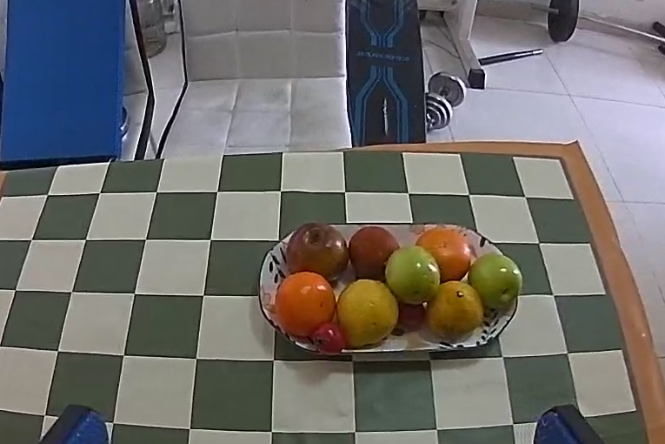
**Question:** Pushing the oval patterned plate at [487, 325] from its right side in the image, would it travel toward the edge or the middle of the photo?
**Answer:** the middle

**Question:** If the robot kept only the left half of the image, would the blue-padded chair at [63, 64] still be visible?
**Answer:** yes

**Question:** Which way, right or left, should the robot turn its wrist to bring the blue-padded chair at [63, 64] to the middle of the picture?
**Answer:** left

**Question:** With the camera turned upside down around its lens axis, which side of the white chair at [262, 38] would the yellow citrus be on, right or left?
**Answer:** left

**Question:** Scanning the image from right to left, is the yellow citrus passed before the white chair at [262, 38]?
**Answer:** yes

